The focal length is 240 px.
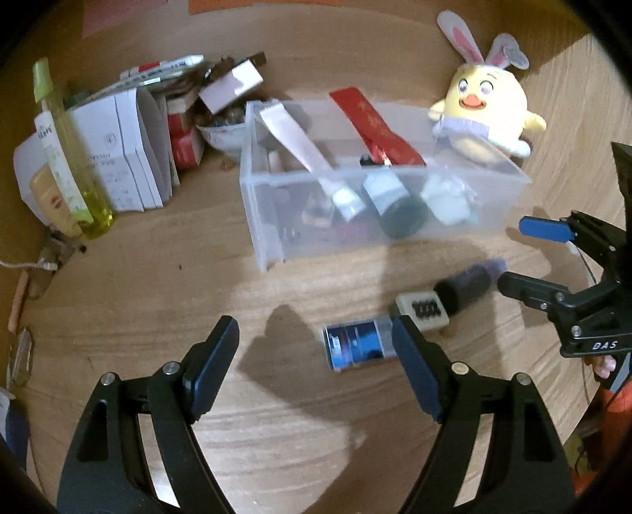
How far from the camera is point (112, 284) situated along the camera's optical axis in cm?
15.8

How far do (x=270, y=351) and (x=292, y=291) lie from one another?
0.04 meters

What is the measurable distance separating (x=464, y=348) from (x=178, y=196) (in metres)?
0.30

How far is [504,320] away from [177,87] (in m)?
0.38

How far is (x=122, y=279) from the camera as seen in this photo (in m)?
0.16

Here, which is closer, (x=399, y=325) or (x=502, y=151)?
(x=399, y=325)

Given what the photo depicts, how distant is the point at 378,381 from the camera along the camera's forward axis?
127 millimetres

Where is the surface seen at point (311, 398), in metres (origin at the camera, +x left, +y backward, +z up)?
(0.002, -0.120, -0.081)

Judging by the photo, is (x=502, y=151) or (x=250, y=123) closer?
(x=250, y=123)

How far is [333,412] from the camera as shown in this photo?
0.12 metres

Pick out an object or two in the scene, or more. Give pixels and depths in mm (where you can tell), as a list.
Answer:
- pale pink tube (294, 138): 202 mm
- yellow-green bottle (67, 157)
- dark bottle (395, 201): 155 mm

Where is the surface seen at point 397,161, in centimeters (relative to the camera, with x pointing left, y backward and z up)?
(-8.0, -21.5, 9.1)

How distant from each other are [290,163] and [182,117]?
0.455ft

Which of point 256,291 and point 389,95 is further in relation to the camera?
point 389,95

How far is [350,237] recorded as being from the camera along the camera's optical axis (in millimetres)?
177

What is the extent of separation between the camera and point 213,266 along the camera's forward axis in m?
0.18

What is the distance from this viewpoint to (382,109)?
9.63 inches

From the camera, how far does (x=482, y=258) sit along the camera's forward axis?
192mm
